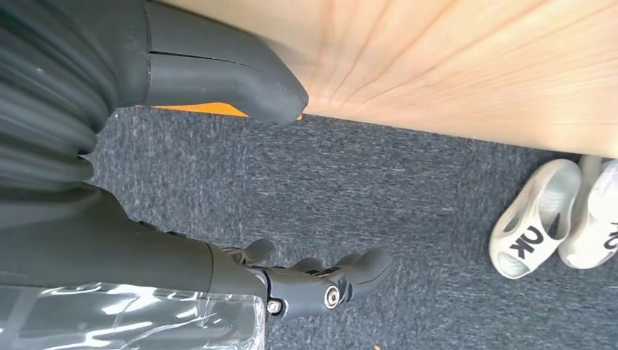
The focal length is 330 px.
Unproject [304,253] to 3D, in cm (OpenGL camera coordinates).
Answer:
(-0.8, -16.1, -66.2)

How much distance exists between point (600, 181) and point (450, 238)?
0.285 m

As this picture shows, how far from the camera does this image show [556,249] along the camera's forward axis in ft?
2.311

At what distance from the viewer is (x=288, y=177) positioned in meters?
0.631

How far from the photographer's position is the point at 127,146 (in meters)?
0.603

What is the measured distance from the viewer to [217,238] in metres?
0.642

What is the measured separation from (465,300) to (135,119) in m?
0.772

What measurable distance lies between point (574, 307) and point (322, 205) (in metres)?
0.635

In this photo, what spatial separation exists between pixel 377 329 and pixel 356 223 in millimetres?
250

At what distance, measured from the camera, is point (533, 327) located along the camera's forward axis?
740 mm

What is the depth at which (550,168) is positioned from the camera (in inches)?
24.35

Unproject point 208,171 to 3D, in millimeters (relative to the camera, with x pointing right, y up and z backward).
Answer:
(-191, 4, -618)

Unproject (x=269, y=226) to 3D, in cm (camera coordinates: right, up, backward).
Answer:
(-7.8, -10.3, -64.5)

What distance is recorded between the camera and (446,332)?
28.57 inches

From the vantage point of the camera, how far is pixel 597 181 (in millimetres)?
599

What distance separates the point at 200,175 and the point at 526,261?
2.193 feet

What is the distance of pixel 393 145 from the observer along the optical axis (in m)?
0.633

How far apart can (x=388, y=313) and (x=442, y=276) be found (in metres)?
0.141
